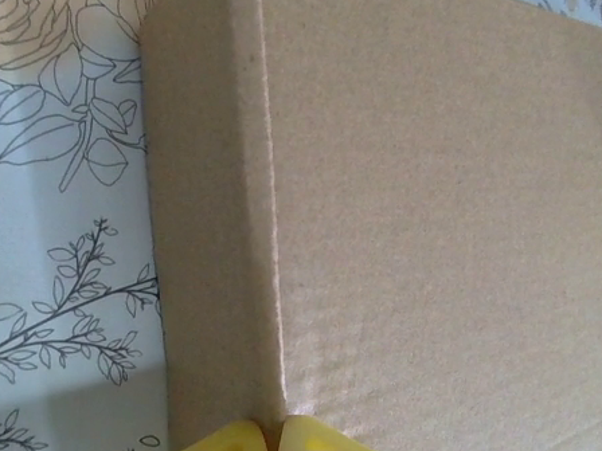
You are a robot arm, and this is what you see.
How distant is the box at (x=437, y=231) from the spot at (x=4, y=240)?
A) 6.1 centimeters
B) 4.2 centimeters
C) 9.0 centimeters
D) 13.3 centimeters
C
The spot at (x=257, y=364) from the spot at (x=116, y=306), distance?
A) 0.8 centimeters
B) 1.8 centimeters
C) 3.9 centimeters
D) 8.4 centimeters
C
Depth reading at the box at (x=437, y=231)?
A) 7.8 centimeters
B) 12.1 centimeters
B
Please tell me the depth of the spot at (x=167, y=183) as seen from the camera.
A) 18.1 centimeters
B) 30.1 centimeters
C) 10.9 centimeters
C
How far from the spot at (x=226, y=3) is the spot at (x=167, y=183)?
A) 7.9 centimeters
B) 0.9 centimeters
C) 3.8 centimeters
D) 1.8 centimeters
C
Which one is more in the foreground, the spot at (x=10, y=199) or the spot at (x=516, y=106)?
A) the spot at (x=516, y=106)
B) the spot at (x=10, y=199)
B
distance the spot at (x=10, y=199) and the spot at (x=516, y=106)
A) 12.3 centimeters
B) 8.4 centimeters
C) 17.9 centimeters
A
